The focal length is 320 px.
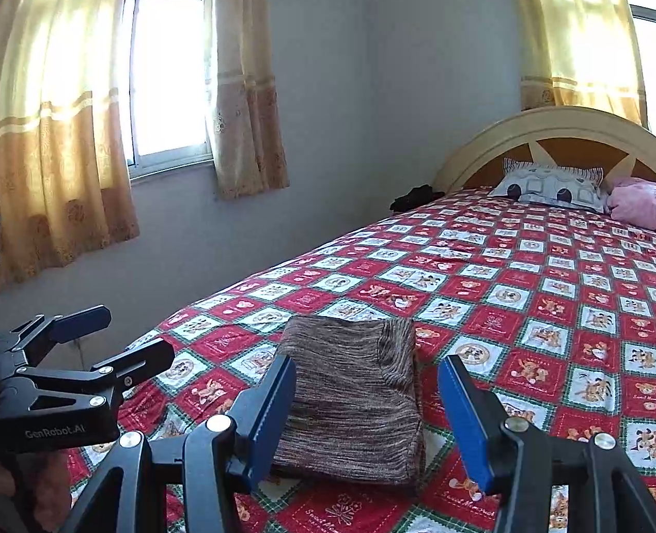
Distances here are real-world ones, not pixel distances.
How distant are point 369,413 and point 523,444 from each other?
0.826 ft

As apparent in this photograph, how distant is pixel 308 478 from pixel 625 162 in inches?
75.86

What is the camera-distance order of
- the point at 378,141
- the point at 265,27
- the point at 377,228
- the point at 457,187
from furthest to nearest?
the point at 378,141, the point at 457,187, the point at 265,27, the point at 377,228

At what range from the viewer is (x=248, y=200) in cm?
155.9

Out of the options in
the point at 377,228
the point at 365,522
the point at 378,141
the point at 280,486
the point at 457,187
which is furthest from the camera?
the point at 378,141

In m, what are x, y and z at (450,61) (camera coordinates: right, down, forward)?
(0.734, -1.335, 1.618)

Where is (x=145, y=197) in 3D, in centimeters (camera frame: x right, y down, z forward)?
(-79.9, -30.4, 119.8)

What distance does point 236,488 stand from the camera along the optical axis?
0.065 meters

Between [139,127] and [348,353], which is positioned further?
[139,127]

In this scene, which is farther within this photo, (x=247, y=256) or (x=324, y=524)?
(x=247, y=256)

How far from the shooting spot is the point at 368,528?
0.201 m

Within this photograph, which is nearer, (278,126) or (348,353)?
(348,353)

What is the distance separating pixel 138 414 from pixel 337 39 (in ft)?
7.276

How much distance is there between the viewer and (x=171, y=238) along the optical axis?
51.44 inches

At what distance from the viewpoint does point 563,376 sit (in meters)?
0.318

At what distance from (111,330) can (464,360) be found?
53.69 inches

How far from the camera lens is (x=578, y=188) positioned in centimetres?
112.6

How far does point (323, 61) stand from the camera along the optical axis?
1.708m

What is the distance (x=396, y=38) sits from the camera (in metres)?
1.788

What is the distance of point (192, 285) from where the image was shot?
1411 mm

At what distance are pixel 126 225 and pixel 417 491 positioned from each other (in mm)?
1298

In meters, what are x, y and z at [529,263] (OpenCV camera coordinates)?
(0.492, -0.011, 0.668)

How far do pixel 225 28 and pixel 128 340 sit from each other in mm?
1481
